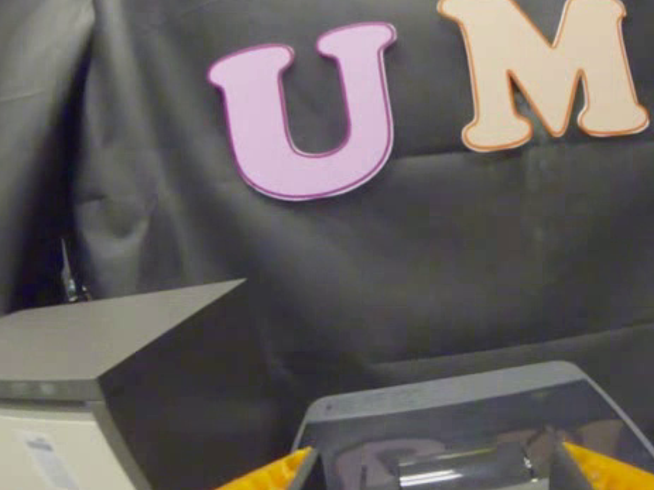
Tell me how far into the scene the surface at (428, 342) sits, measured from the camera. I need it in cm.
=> It's about 73.7 cm away.
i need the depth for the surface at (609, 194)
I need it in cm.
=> I'd estimate 64.1 cm.
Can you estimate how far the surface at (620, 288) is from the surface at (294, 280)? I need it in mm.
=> Estimated: 556 mm.
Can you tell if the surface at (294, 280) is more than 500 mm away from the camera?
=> yep
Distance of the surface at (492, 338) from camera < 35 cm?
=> nope
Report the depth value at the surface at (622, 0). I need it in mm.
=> It's 577 mm away.
